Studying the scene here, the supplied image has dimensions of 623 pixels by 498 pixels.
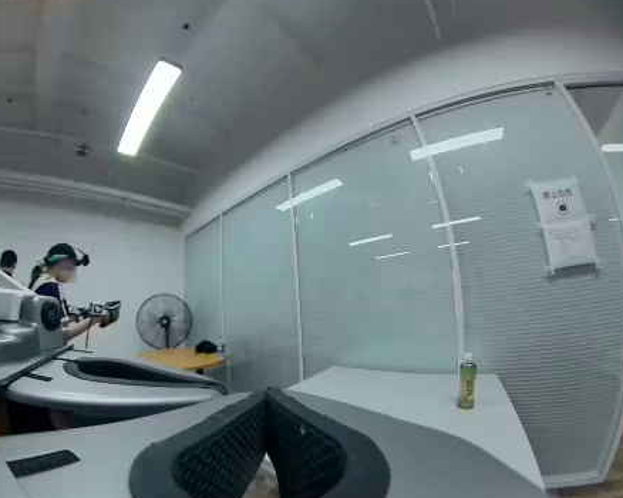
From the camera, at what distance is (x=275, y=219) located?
6.385ft

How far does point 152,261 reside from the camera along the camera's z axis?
8.364 feet

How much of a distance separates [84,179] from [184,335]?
105.67 inches

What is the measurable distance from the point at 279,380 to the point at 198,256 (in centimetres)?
192.8

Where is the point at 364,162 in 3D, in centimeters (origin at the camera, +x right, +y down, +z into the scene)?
(39.7, -62.6, 158.2)

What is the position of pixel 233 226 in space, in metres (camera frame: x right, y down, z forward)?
(-0.839, -0.261, 2.270)

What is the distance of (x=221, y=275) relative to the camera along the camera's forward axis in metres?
2.248

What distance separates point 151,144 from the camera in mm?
2488

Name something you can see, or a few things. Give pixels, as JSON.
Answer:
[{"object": "bottle", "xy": [465, 384]}]

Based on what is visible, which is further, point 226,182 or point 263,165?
point 226,182

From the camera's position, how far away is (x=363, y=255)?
57.36 inches

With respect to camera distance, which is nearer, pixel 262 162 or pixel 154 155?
pixel 262 162

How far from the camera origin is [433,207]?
128.4 centimetres

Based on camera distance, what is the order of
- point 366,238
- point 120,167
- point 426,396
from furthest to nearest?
point 120,167 → point 366,238 → point 426,396

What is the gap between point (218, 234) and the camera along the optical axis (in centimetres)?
242.6

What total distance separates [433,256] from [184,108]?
9.875 ft

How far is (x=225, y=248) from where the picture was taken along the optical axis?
228.5 cm

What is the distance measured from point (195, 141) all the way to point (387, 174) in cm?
267.3
